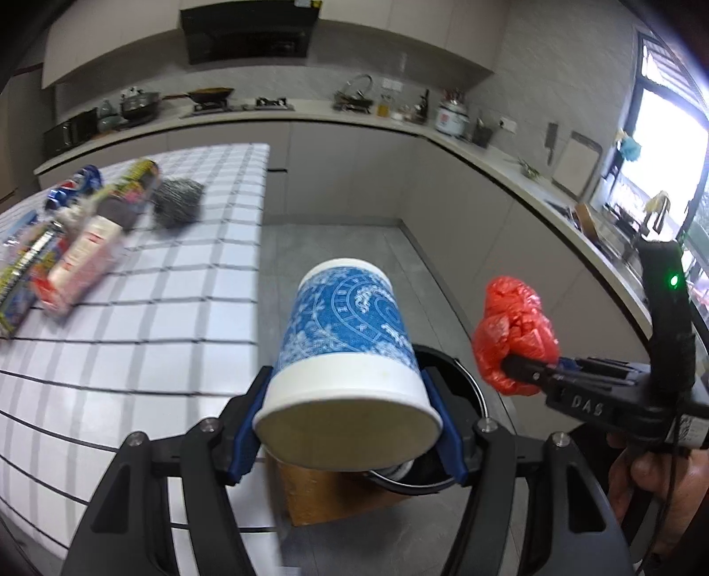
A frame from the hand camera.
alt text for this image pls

A gripper holds an upside-down blue and white paper cup above a black bin in a kitchen.

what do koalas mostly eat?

eucalyptus leaves

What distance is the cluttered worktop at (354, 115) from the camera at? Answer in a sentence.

The scene depth at the cluttered worktop at (354, 115) is 144.9 cm.

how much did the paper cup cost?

can't tell from the photo

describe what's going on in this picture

In a kitchen with grey cabinets, one gripper holds a patterned paper cup over a bin while another holds a crumpled red item, with packaging and a scouring pad on a checked table to the left.

